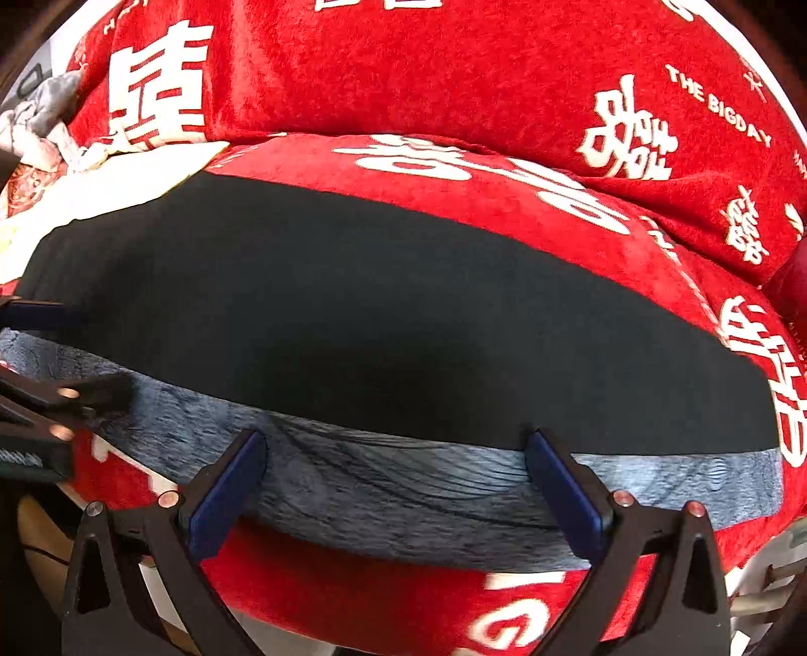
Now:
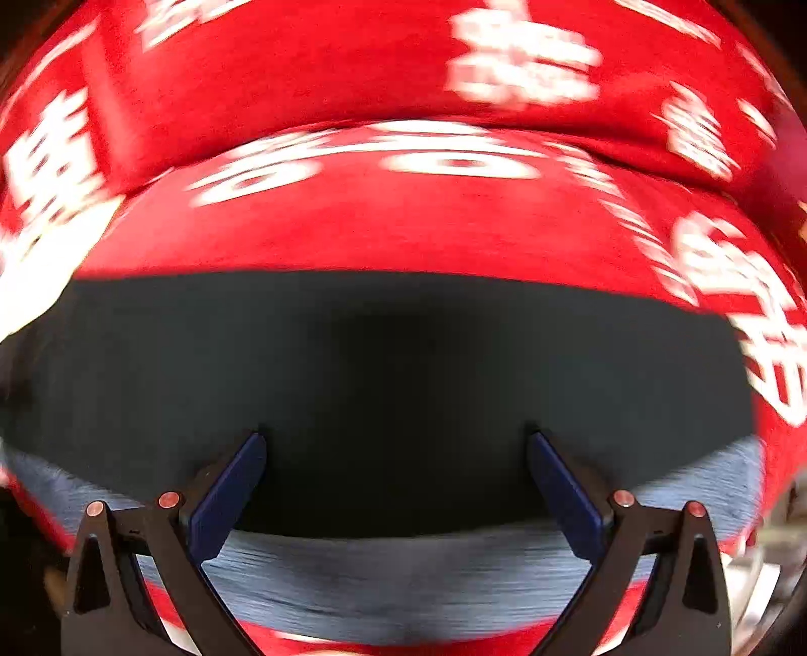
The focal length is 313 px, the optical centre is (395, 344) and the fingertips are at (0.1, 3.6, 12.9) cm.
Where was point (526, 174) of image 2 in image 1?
[626, 232]
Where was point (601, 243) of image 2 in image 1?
[679, 295]
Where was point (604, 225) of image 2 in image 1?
[679, 284]
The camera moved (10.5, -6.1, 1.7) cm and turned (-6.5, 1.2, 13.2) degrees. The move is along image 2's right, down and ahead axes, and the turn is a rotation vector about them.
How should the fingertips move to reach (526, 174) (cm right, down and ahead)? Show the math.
Same point in image 1: (626, 232)
Lens distortion: too large to triangulate
Depth by eye ~ 24.3 cm
Right of the camera ~ 12.3 cm
Down from the camera ~ -16.0 cm
Offset = (right, down, depth) - fingertips = (12.3, -16.0, 24.3) - (0.1, 3.6, 12.9) = (12.2, -19.6, 11.4) cm
If I closed now, would that point be between the fingertips? no
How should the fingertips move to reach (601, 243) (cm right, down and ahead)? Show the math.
Same point in image 1: (679, 295)
Lens distortion: too large to triangulate
Depth by eye ~ 19.3 cm
Right of the camera ~ 16.0 cm
Down from the camera ~ -7.8 cm
Offset = (right, down, depth) - fingertips = (16.0, -7.8, 19.3) - (0.1, 3.6, 12.9) = (15.9, -11.4, 6.4) cm
If I closed now, would that point be between the fingertips? no
